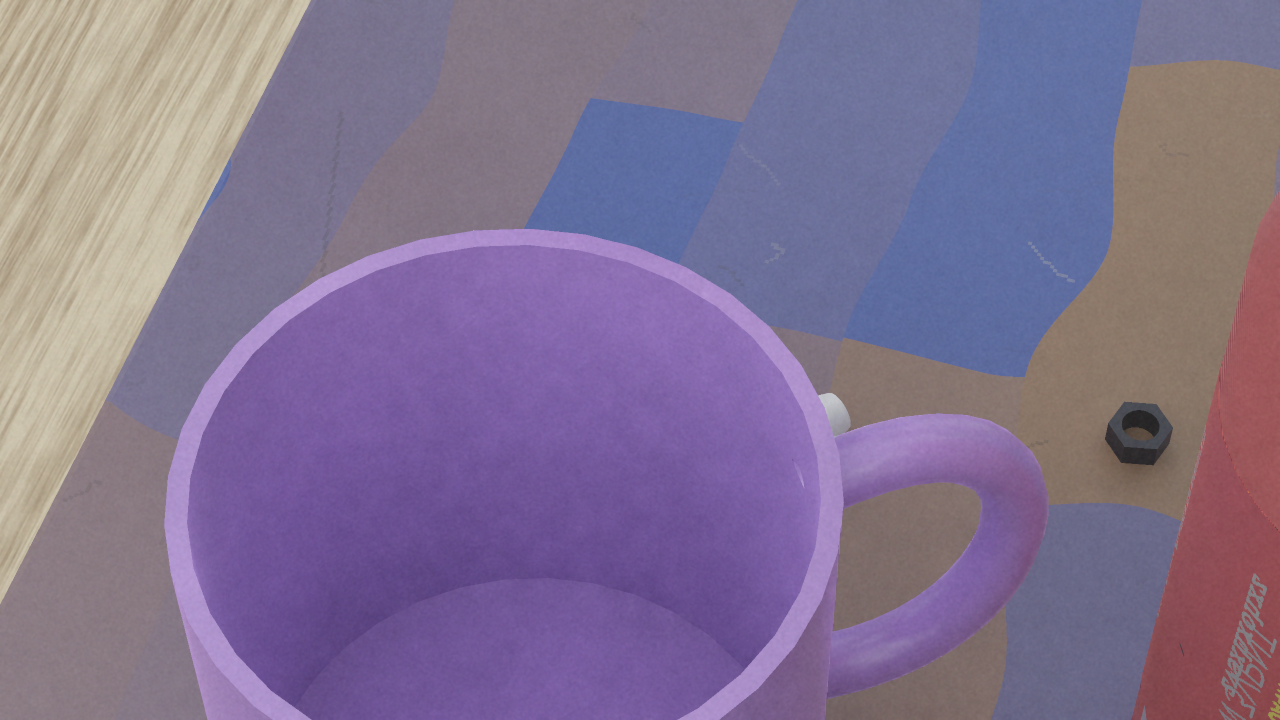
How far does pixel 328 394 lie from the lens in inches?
16.51

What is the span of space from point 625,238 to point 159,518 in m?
0.100

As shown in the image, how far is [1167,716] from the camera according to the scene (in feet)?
1.321

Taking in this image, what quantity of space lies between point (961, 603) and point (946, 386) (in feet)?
0.248

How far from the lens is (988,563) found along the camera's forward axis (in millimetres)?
431

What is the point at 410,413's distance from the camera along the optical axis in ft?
1.426

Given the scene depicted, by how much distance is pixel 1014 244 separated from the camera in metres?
0.526

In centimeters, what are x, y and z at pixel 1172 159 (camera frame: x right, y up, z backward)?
(10.0, 3.7, -53.8)

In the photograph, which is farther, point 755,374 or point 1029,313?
point 1029,313

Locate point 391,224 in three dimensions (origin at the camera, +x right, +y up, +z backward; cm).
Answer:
(-4.6, 2.5, -53.0)

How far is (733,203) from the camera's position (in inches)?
20.94

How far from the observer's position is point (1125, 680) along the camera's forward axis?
470 mm

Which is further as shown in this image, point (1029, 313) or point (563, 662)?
point (1029, 313)

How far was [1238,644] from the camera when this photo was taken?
37.2cm

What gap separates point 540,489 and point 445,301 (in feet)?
0.169

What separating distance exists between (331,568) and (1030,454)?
0.112 m

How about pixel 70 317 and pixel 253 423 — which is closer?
pixel 253 423

